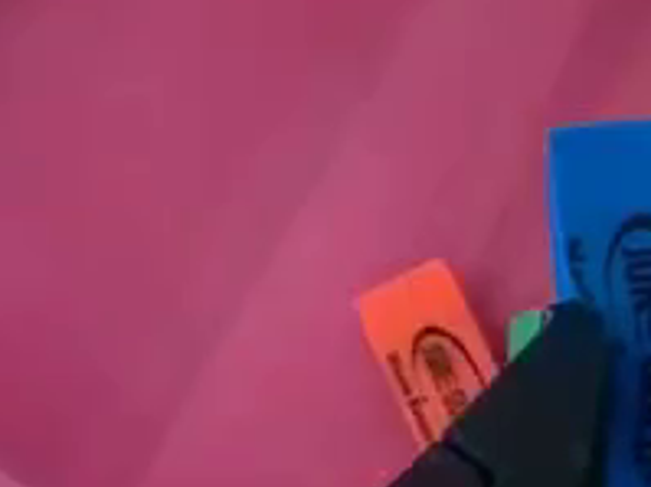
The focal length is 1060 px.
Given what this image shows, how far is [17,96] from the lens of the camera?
0.806 ft

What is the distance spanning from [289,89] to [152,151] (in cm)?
3.2

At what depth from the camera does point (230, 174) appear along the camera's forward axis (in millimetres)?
234

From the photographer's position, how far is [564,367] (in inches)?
3.43

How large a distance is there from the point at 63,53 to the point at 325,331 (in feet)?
0.271

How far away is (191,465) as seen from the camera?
23.2cm

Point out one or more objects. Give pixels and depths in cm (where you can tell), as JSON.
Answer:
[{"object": "green eraser", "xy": [525, 338]}, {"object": "blue eraser", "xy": [646, 331], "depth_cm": 9.5}, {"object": "orange eraser", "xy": [413, 338], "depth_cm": 21.3}]

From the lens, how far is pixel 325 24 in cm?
23.0

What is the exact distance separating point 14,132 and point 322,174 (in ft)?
0.220

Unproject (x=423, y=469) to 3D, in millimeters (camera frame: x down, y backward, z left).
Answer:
(15, -73, -7)

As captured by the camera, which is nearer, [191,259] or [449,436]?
[449,436]

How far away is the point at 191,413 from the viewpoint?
0.232 m

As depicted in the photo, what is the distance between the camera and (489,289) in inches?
8.59

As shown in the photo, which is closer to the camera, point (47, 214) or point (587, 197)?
point (587, 197)

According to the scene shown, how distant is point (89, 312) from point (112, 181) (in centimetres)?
2.8

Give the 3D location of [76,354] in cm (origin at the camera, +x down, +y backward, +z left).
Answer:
(2.3, -23.9, 4.9)

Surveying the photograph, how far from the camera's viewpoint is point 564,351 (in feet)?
0.299
